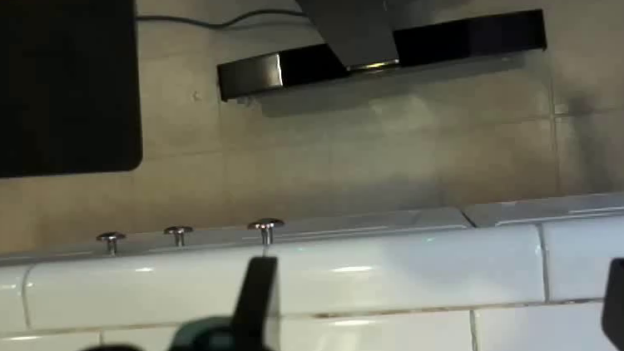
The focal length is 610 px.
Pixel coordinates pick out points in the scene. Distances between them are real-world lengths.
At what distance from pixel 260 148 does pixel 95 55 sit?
0.36 meters

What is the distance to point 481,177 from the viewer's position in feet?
3.27

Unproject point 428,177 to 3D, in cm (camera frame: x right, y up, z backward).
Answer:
(19.6, -0.4, -101.6)

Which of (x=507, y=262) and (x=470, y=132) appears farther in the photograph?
(x=470, y=132)

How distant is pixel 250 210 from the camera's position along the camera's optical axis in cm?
108.2

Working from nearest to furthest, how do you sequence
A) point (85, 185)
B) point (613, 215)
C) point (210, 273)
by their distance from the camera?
point (613, 215) → point (210, 273) → point (85, 185)

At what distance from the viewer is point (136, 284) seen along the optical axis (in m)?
0.38

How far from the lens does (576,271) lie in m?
0.32

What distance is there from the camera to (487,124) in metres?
1.00

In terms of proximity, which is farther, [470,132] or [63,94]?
[63,94]

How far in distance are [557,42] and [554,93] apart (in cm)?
8.3

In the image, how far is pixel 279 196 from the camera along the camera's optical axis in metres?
1.07

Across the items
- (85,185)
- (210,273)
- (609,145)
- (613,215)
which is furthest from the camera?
(85,185)

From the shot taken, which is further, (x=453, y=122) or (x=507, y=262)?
(x=453, y=122)

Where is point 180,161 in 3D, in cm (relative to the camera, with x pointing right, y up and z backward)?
(-23.8, 2.4, -111.4)

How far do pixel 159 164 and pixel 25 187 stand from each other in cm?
27.8

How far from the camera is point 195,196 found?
1.10m

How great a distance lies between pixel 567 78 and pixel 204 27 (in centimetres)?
62.5

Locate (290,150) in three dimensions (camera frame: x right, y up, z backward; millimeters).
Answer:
(-37, 44, -1070)

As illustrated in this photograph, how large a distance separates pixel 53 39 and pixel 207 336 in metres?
1.19

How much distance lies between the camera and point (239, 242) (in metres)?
0.39

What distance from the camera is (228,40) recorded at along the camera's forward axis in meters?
1.10

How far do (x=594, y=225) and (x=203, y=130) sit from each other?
86.0 centimetres
